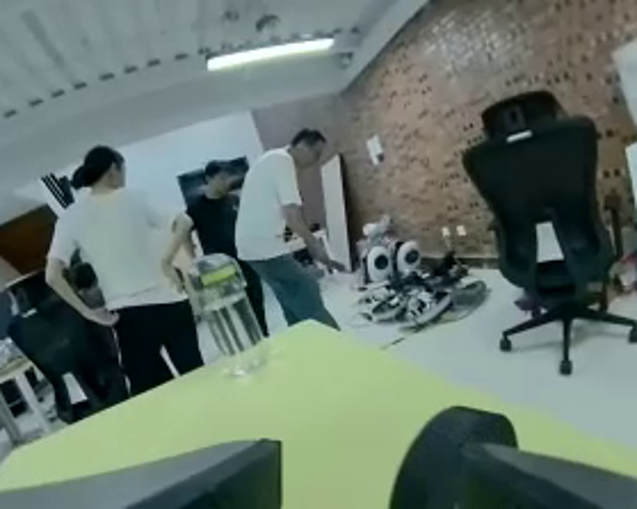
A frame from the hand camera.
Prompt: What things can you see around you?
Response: People, chairs, a table, a clear container, a brick wall, a ceiling light

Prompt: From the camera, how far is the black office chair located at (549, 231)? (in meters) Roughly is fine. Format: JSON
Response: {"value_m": 1.3}

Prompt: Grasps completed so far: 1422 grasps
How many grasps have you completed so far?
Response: 1422 grasps

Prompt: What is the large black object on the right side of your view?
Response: An office chair

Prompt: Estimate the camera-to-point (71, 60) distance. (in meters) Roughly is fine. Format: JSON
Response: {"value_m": 2.6}

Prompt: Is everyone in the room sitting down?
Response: No, the people in view are standing.

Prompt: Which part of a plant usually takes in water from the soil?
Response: The roots

